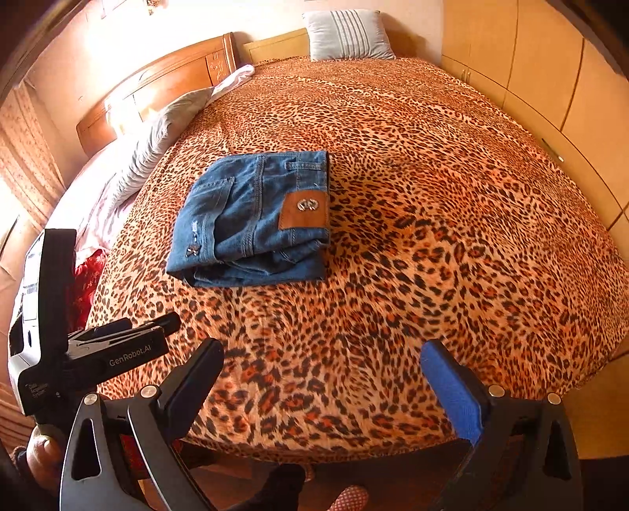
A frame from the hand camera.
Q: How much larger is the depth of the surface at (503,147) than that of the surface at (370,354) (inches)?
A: 7.1 in
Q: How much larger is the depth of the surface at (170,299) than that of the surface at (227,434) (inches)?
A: 3.6 in
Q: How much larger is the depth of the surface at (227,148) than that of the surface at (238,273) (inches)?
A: 8.2 in
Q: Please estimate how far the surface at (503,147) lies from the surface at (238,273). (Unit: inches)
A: 25.7 in
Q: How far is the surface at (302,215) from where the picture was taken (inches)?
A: 10.4 in
